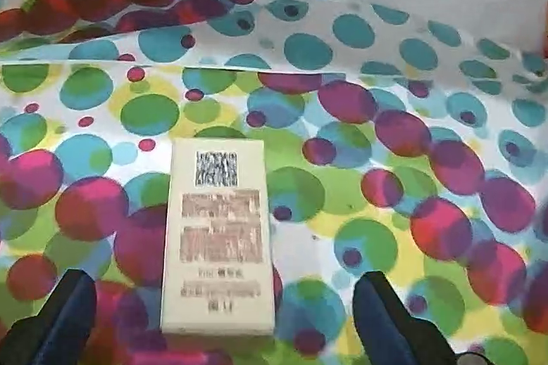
The beige box at 219,265 is approximately three centimetres in width.
